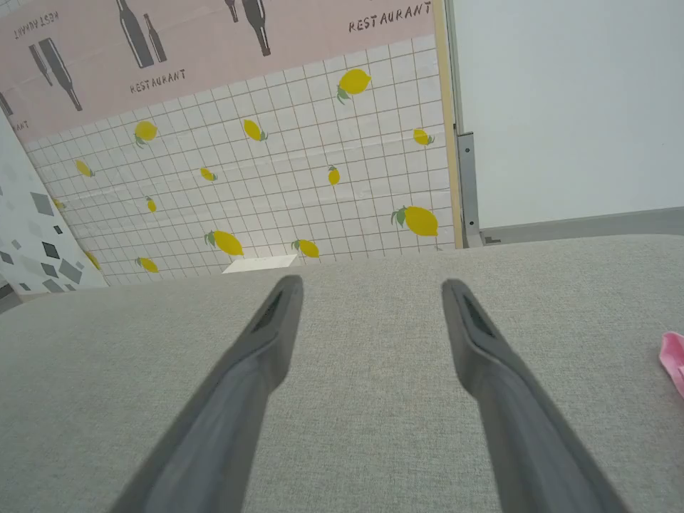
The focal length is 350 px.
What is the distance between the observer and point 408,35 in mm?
651

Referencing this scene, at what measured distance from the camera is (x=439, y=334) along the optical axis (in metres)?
0.290

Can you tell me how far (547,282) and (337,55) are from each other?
1.987 ft

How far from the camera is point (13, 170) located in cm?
105.9

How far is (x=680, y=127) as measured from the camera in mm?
721

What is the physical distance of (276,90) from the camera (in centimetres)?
76.3

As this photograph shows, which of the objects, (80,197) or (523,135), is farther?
(80,197)

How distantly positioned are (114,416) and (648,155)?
1.069 meters

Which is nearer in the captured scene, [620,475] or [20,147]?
[620,475]

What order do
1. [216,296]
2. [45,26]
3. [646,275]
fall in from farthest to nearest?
[45,26]
[216,296]
[646,275]

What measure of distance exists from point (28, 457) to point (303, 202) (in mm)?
688

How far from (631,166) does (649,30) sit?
0.282m

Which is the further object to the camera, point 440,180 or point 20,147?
point 20,147

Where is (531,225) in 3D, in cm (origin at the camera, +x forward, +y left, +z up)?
(90.7, -50.1, 8.2)

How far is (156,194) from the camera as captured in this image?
3.199 feet

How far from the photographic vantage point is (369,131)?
0.753 metres

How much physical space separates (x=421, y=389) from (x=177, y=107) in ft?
2.820

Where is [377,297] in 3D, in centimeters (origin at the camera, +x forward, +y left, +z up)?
(35.2, -3.6, -4.1)

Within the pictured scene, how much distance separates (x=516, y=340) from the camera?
26.7 centimetres

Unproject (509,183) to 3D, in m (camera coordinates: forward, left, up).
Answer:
(0.869, -0.422, 0.184)

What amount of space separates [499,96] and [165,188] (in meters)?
0.865

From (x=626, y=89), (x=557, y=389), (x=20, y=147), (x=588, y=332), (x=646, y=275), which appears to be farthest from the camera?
(x=20, y=147)

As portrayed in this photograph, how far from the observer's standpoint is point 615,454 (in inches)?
7.15
